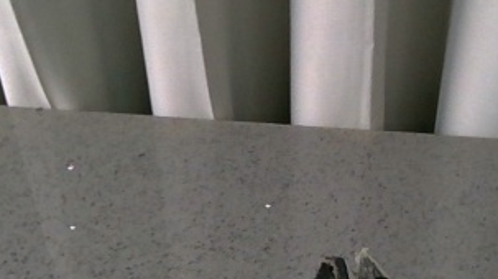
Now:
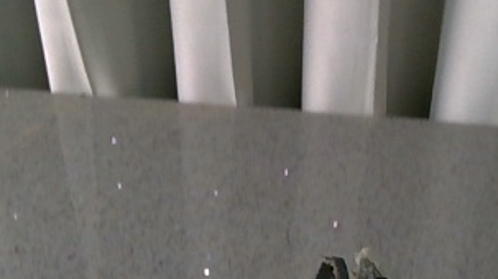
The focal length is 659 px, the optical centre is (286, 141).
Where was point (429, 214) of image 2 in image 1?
[435, 259]
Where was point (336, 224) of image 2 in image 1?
hidden
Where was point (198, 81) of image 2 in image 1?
[169, 91]
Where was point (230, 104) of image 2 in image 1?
[207, 117]
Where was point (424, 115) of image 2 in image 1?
[429, 130]
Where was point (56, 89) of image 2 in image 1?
[12, 102]
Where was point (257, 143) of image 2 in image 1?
[236, 168]
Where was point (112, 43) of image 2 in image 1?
[72, 51]
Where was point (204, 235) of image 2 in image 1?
out of view
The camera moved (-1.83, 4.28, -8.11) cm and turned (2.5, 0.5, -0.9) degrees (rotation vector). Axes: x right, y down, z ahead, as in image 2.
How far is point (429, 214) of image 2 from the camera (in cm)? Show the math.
Match in image 1: (435, 259)
Lens distortion: small
Corrected for the turn = (435, 259) rotated by (-2.5, -0.5, 0.9) degrees = (428, 291)
Disparity in y = 291 - 214 = 77 px
Pixels from centre = 291 - 141 = 150 px
Depth = (focal length * move down - pixels from centre * move ahead) / disparity = (659 * 4.28 - 150 * (-8.11)) / 77 = (2820.52 - (-1216.5)) / 77 = 4037.02 / 77 = 52.4 cm
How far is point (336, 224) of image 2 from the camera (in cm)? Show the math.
Match in image 1: hidden, so can't triangulate
Depth: about 50.8 cm
